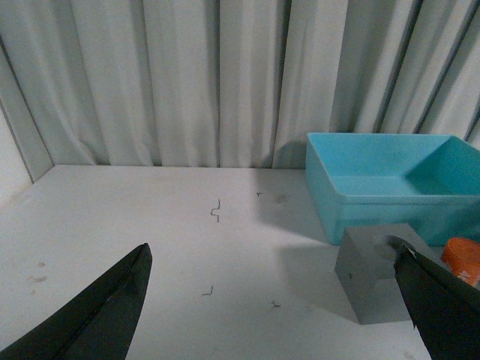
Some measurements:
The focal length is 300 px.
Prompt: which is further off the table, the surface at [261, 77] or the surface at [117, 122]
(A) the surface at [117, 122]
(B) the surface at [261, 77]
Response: (B)

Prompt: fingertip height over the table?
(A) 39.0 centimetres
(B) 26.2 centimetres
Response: (B)

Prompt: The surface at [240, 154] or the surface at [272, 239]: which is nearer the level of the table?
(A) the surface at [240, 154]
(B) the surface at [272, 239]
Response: (B)

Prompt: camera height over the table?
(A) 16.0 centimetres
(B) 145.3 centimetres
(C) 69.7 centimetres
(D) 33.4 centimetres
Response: (D)

